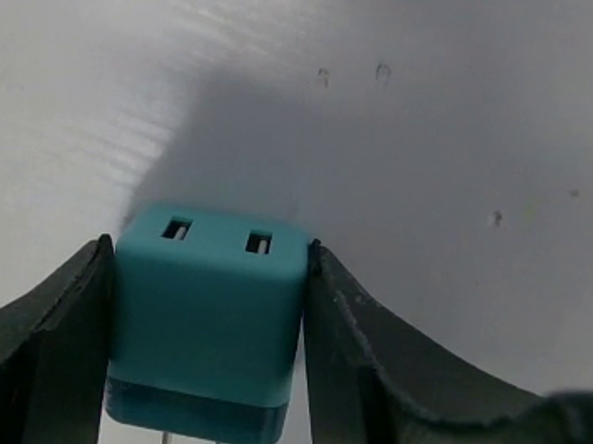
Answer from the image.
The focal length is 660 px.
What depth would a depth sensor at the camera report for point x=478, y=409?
6.6 cm

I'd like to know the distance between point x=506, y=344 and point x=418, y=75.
6.8 cm

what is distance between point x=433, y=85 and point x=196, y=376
7.7 cm

